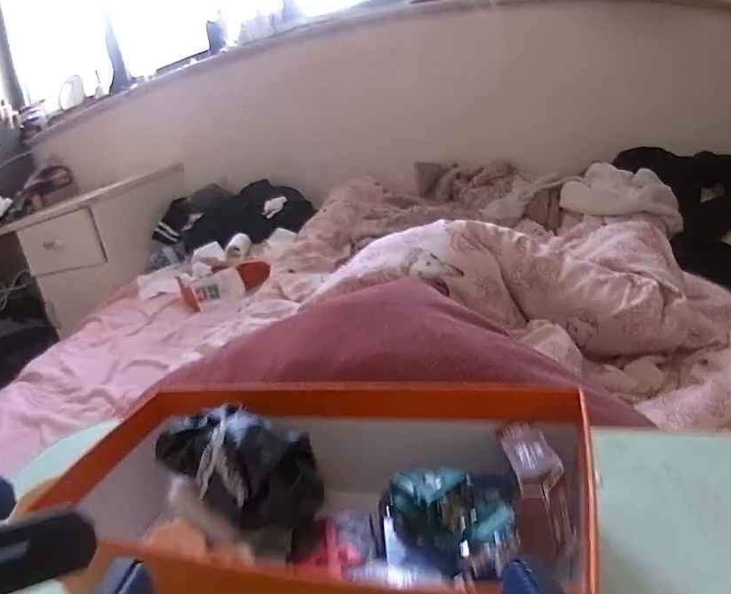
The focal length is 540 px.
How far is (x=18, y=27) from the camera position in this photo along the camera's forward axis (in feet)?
5.640

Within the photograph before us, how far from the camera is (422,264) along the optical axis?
0.642m

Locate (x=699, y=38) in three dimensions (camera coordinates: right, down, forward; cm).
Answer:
(76.5, -65.0, 98.6)

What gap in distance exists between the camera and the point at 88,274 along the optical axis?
141.2cm

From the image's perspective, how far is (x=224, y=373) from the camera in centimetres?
43.7

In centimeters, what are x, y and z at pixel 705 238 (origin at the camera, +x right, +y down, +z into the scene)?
(69.0, -15.8, 95.5)

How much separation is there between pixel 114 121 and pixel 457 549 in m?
1.853

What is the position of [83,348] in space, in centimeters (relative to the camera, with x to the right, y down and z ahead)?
(-62.3, 9.0, 108.8)

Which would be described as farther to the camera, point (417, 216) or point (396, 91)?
point (396, 91)

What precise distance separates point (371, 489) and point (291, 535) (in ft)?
0.211

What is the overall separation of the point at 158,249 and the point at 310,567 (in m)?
1.446

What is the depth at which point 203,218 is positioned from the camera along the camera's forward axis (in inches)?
57.79

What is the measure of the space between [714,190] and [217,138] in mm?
1332

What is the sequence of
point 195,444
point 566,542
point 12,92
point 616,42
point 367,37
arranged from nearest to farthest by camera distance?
point 566,542
point 195,444
point 616,42
point 367,37
point 12,92

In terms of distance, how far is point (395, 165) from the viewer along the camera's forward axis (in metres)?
1.394

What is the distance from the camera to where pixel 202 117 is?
1547 millimetres

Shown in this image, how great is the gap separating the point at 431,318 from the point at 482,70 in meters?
0.998

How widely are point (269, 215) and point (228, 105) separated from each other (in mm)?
415

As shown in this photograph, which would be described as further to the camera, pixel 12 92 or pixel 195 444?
pixel 12 92

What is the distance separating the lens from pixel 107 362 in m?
0.993

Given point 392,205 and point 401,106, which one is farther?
point 401,106

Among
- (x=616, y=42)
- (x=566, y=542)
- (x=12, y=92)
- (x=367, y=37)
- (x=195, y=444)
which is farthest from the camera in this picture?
(x=12, y=92)

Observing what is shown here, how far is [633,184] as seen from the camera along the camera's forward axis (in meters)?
0.958
